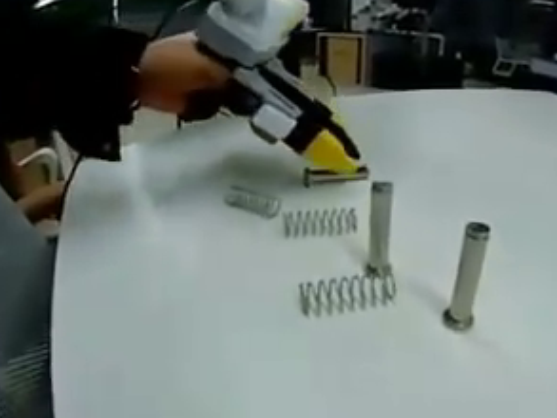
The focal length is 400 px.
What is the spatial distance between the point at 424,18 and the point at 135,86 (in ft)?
17.132

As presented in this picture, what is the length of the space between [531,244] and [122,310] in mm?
285

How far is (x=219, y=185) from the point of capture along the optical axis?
1.283 feet

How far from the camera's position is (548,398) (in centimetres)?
13.7

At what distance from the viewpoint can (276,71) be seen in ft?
1.171

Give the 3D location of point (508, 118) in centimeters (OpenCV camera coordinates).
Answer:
(37.9, -17.7, 60.6)

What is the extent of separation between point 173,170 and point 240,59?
184mm

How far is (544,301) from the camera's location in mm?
196

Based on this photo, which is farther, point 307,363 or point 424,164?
point 424,164

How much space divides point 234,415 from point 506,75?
16.483 ft

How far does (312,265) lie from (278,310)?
4.7cm

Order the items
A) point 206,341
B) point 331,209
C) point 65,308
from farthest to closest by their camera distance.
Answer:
point 331,209
point 65,308
point 206,341

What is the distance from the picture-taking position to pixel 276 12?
0.957 feet

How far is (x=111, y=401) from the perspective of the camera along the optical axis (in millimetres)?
170

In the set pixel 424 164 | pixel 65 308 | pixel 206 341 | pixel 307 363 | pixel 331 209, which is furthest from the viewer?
pixel 424 164

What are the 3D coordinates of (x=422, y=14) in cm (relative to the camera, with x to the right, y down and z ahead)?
(166.1, -261.9, 455.9)

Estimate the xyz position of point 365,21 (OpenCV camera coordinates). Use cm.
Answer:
(102.1, -258.8, 497.1)

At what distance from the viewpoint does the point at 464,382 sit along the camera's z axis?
6.09 inches

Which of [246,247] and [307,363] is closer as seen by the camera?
[307,363]

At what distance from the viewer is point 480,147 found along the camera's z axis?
1.491ft

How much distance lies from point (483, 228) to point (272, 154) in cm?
31.6

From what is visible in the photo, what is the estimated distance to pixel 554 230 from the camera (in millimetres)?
268
